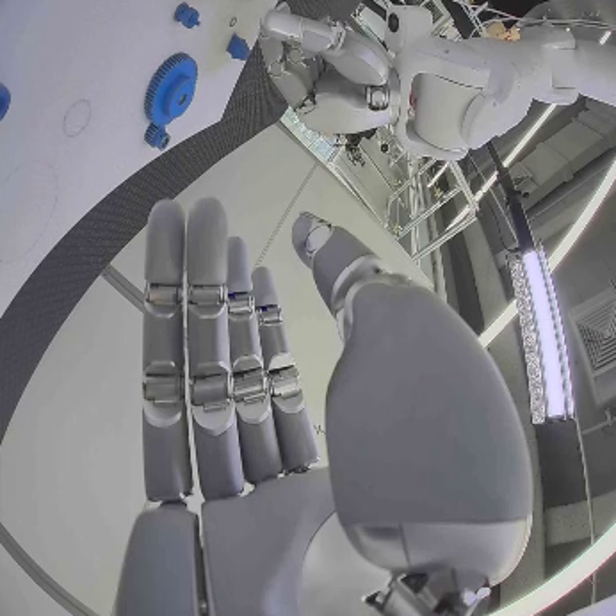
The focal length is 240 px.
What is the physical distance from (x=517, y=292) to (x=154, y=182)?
80.8cm

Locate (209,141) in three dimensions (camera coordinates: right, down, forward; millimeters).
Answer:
(-160, -215, 340)

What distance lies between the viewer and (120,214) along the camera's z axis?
230mm

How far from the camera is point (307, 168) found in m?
1.210

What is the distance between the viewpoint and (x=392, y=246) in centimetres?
119.4

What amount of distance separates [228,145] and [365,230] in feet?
2.925

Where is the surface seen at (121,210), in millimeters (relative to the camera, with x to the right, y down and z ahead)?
(-219, -94, 230)

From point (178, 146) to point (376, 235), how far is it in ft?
3.505

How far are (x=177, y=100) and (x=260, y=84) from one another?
26.0cm

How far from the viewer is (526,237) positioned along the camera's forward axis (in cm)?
51.2

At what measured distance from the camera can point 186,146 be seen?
0.935 ft

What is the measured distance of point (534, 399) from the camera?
0.409 meters

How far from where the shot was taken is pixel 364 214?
1181mm

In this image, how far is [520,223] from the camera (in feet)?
1.732

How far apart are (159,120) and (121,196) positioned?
3.82 inches

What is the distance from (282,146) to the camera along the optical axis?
42.61 inches

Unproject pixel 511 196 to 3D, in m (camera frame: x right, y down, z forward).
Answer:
(0.612, -0.287, 0.546)
